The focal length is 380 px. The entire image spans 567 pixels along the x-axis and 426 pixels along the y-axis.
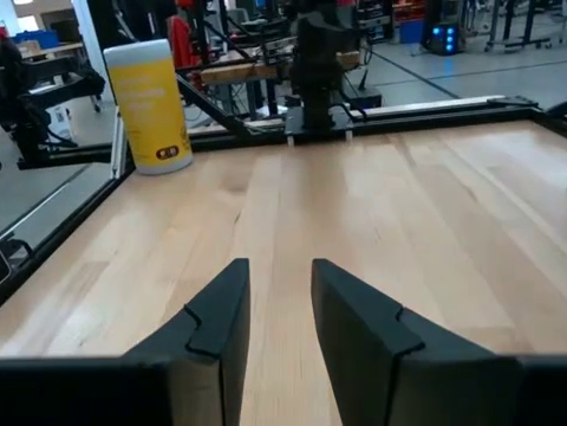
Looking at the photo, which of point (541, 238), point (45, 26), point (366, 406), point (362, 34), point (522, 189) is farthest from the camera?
point (45, 26)

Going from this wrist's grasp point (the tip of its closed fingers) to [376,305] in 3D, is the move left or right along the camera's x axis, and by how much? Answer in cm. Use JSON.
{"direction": "right", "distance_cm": 1.8}

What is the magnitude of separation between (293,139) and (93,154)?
0.420 meters

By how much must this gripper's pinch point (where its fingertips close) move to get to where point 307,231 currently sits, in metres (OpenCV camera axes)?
(0.026, 0.003, 0.336)

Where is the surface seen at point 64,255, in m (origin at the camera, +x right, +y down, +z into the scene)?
(-0.271, 0.052, 0.449)

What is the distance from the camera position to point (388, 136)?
0.708 meters

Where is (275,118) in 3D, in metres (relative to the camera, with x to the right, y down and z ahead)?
(-0.019, -0.213, 0.868)

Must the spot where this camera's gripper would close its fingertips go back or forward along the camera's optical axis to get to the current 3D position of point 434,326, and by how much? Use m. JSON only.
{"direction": "back", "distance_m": 0.040}

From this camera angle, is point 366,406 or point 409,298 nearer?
point 366,406

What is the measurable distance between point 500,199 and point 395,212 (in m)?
0.121

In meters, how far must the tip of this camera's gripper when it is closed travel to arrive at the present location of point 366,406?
0.044

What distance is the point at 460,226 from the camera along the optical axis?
424 mm

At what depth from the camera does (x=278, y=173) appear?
0.609 meters

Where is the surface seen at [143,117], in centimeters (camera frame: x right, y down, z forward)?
(-23.3, -15.8, 61.4)

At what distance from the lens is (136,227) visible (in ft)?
1.630

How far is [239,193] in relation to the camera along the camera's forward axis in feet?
1.835

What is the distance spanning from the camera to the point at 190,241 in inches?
17.66

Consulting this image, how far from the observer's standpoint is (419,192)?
0.506 m

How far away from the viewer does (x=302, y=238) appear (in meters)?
0.433

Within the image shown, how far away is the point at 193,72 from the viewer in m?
1.976

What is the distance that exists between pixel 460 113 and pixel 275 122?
35.5 centimetres

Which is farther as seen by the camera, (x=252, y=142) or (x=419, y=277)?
(x=252, y=142)

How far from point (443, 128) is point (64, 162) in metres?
0.759

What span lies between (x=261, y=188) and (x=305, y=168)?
0.303 ft

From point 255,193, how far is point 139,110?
9.72 inches

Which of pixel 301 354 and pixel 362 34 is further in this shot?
pixel 362 34

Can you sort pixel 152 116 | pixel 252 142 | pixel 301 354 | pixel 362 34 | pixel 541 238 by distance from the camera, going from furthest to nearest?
pixel 252 142 > pixel 152 116 > pixel 362 34 > pixel 541 238 > pixel 301 354
